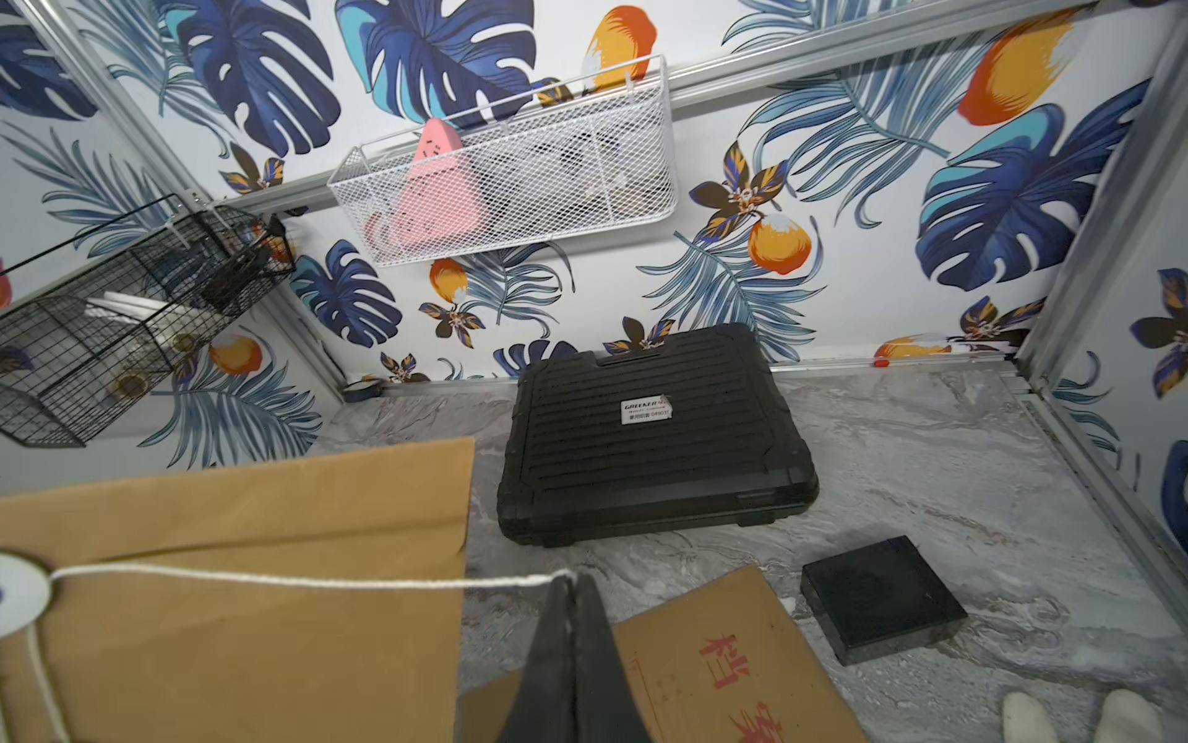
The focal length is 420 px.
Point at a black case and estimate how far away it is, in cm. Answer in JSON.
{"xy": [715, 465], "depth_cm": 47.4}
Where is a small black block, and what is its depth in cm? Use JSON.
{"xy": [885, 607], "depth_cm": 37.0}
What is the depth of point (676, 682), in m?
0.400
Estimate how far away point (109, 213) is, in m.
0.595
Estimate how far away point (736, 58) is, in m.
0.434
